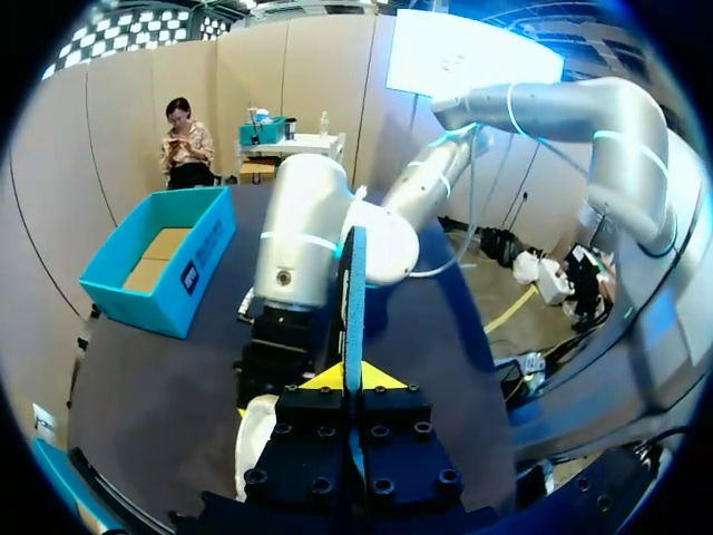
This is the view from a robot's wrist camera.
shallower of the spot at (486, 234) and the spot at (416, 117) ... The spot at (416, 117)
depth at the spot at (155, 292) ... 28 centimeters
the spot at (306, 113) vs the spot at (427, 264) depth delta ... 108 centimeters
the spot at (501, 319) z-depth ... 150 centimeters
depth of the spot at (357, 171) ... 200 centimeters
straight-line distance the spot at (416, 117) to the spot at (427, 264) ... 159 centimeters
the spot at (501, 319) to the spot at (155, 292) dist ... 191 centimeters
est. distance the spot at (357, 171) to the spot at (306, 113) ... 72 centimeters
